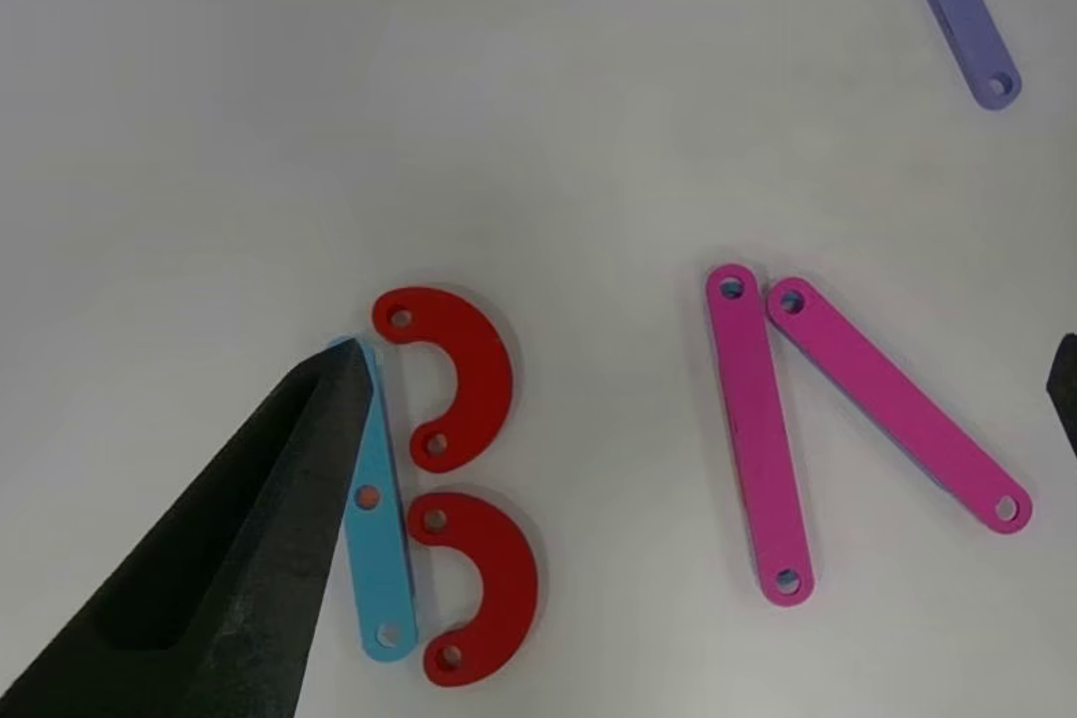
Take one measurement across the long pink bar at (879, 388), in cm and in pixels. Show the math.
True size ≈ 13.3 cm
Endpoints: (772, 285), (1022, 526)
Size in the image = √((1022 − 772)² + (526 − 285)²) = 347 px
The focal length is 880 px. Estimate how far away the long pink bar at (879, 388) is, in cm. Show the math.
Depth = focal length × true size / size in the image = 880 × 13.3 / 347 = 33.7 cm
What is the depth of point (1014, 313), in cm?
35.1
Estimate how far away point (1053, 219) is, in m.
0.356
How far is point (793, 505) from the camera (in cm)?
33.1
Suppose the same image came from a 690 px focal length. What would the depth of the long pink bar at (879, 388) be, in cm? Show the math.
Depth = focal length × true size / size in the image = 690 × 13.3 / 347 = 26.4 cm
